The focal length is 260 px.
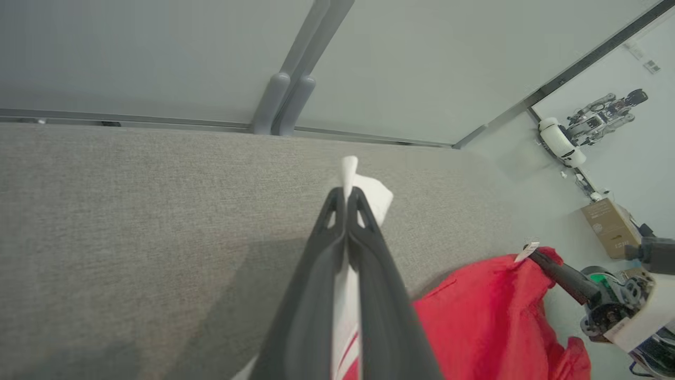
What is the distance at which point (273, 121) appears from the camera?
23.81 inches

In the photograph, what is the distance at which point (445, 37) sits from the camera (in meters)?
0.59

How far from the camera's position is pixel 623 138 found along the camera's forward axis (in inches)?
105.06

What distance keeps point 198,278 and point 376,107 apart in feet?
2.30

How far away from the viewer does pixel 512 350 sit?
0.22 metres

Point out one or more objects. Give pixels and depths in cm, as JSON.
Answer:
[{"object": "pale partition", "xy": [158, 52], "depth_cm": 38.8}]

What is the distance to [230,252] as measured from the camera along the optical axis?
0.16 meters

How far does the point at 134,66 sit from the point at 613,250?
338.1 centimetres

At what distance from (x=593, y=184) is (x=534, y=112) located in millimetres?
1141

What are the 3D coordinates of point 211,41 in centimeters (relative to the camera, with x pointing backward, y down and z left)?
(-40.6, -22.6, 20.0)

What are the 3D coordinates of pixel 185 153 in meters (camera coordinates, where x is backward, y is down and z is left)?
(-0.190, -0.021, 0.113)

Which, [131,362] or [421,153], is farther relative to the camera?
[421,153]

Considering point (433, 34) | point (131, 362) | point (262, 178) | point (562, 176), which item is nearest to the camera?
point (131, 362)

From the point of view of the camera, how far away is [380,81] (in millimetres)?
656

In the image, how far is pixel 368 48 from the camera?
54.8 centimetres

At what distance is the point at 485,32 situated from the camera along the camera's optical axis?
0.62 meters

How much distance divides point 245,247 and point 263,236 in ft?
0.05

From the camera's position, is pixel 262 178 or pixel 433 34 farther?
pixel 433 34
